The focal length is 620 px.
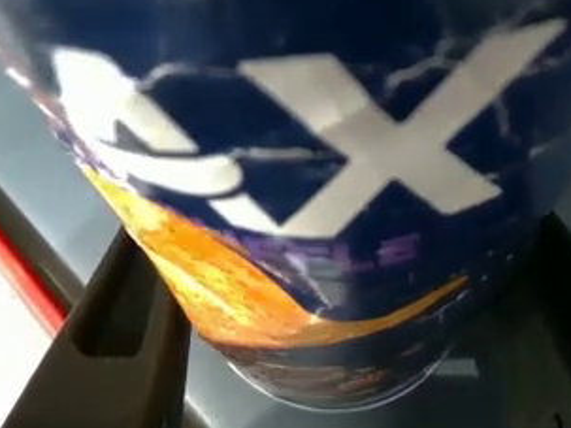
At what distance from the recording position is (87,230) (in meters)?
0.174

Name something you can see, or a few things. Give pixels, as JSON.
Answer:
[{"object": "can", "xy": [332, 176]}]

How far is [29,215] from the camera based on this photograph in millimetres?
179

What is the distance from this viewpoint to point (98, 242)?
0.568 feet

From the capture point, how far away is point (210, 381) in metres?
0.166

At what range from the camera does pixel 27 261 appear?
0.579ft

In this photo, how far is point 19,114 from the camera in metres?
0.192
